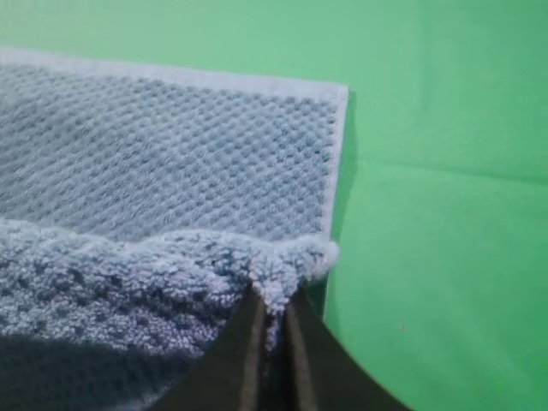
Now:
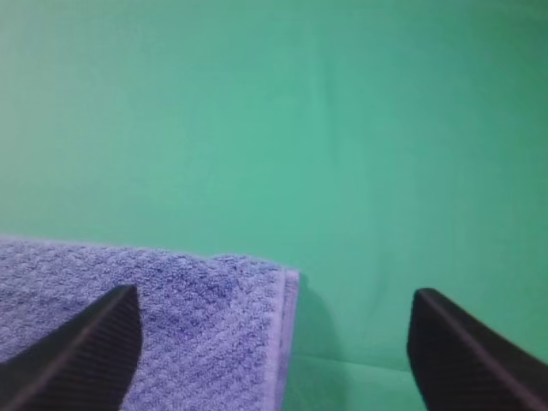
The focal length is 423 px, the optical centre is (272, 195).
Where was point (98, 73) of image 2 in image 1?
out of view
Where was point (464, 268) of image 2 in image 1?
[496, 90]
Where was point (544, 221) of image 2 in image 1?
out of view
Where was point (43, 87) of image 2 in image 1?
out of view
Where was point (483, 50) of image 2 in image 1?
out of view
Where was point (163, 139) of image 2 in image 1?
out of view
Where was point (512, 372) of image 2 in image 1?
on the gripper
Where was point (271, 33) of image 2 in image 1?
out of view
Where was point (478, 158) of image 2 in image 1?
out of view
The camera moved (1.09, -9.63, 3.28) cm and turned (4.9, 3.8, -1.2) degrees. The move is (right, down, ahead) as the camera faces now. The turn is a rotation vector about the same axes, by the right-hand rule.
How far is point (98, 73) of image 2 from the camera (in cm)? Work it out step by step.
In image 1: out of view, so can't triangulate
Depth by eye ≈ 32.8 cm
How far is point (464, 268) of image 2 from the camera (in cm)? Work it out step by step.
In image 1: (496, 90)
Lens distortion: small
Without the rotation = (496, 90) rotated by (-4.9, -3.8, 1.2) degrees = (460, 135)
Parallax in y = 135 - 268 = -133 px
Pixels from centre = 135 - 195 = -60 px
Depth = (focal length * move down - pixels from centre * move ahead) / parallax = (423 * (-9.63) - (-60) * 3.28) / (-133) = (-4073.49 - (-196.8)) / (-133) = -3876.69 / (-133) = 29.1 cm
